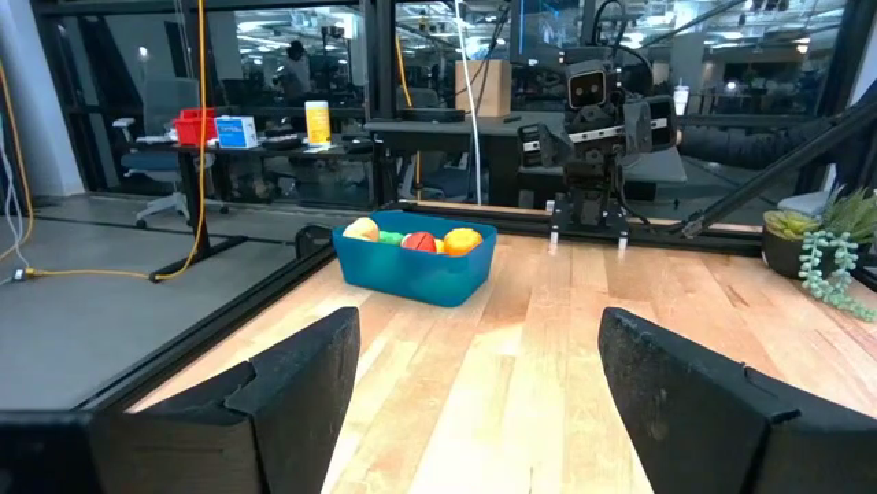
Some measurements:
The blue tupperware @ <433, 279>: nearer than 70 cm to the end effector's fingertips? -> yes
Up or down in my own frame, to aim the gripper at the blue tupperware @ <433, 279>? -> down
